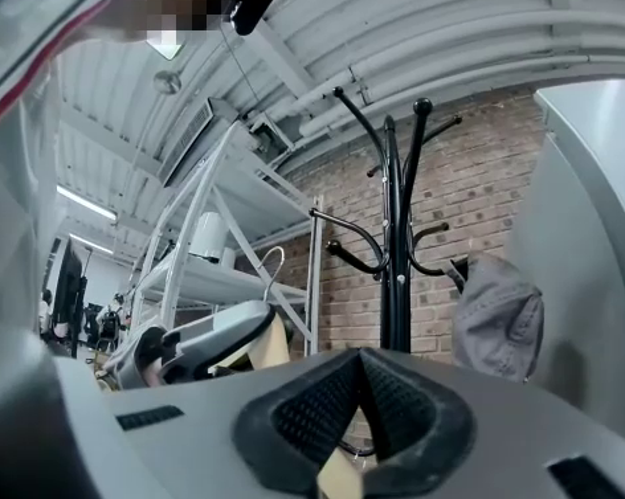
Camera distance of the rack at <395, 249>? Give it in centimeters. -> Approximately 31.4 centimeters.
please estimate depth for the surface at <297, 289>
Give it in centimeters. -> I'd estimate 95.0 centimeters.
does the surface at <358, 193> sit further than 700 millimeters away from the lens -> yes
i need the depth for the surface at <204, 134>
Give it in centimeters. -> Estimated at 154.6 centimeters.
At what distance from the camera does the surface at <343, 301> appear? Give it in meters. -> Somewhere near 0.961 meters.
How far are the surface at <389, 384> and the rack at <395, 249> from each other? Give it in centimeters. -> Just about 26.9 centimeters.
